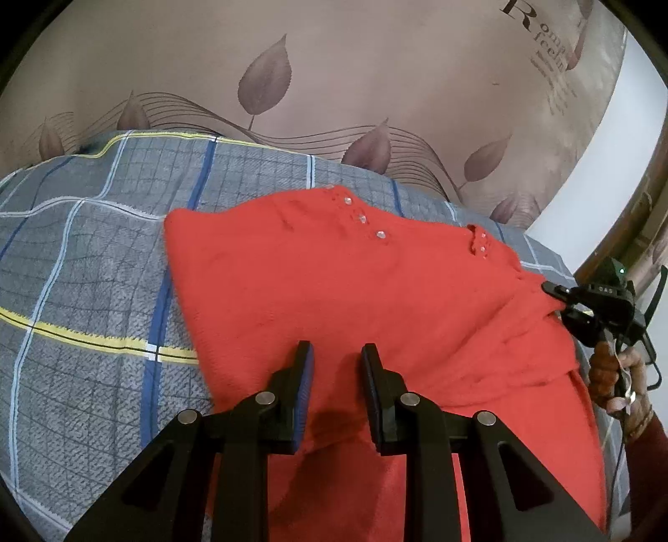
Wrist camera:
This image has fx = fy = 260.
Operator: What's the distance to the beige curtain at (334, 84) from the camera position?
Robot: Roughly 0.210 meters from the viewpoint.
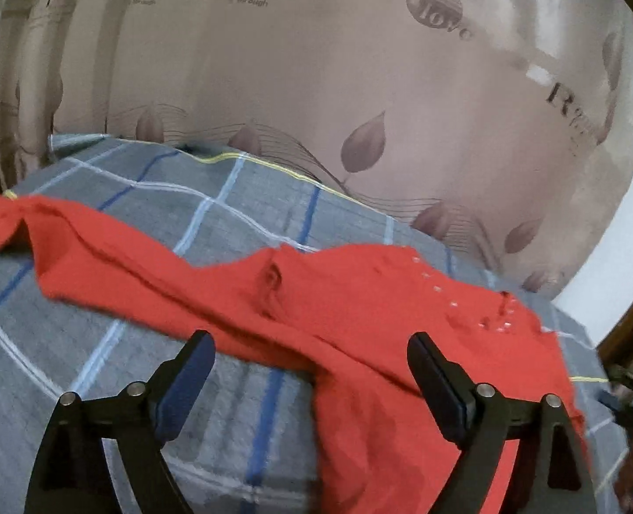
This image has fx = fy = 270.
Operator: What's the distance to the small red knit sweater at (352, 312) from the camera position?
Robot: Roughly 0.205 meters from the viewpoint.
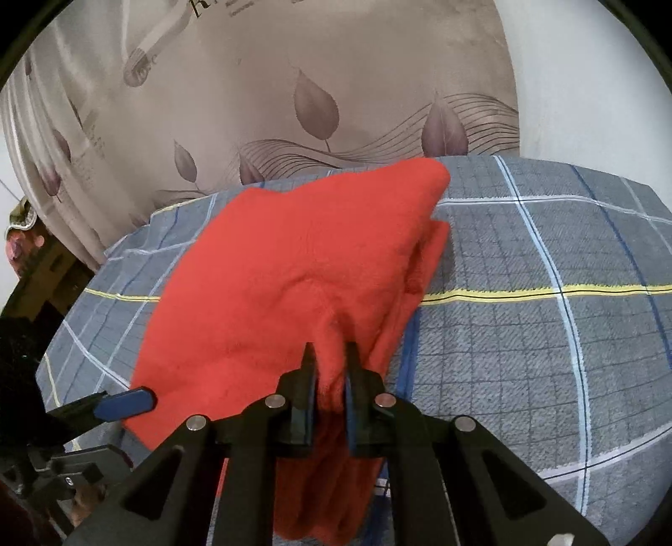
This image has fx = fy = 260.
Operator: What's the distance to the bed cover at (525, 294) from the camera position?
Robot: Roughly 0.130 meters from the viewpoint.
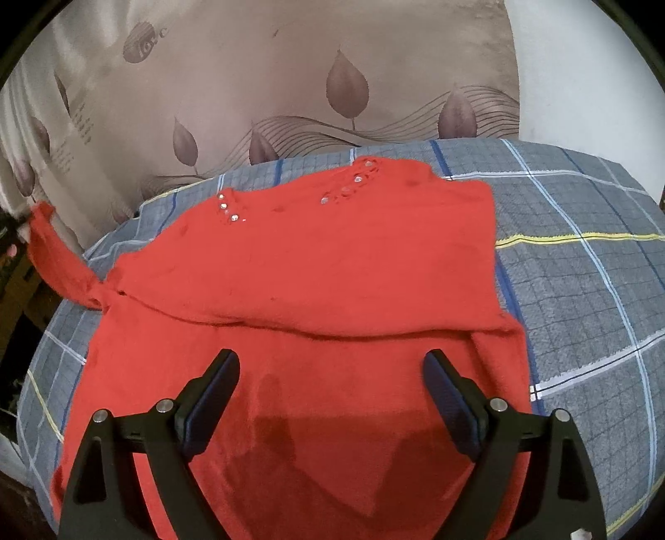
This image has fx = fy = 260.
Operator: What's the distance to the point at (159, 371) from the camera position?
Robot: Roughly 0.149 meters from the viewpoint.
